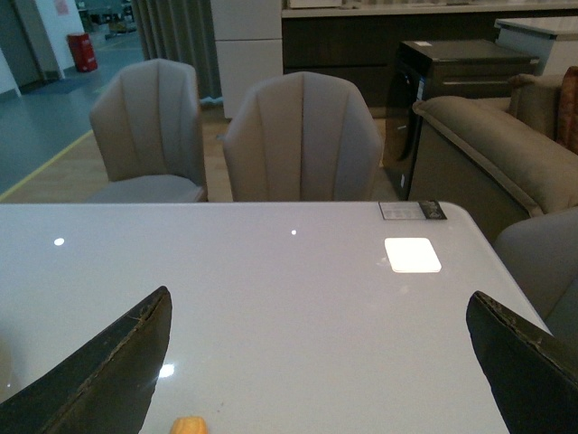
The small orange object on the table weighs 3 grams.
What's the length of the vector from the chairs at column 302, row 136 to pixel column 377, row 312?
60.6 centimeters

What's nearer the camera in this picture, the chairs at column 302, row 136 or pixel column 546, row 344?
Pixel column 546, row 344

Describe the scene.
A mostly empty white table fills the foreground, with a small orange object near the bottom edge and dark gripper fingers at both sides. Padded grey chairs stand behind it, and a brown sofa is on the right. Cabinets and a counter are in the background.

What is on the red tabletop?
The tabletop is white, not red, and a small orange object is visible near its front.

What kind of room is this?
It is an indoor space that looks like a dining or living area, with a table, chairs, a sofa and cabinets.

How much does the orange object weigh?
The orange object weighs 3 grams.

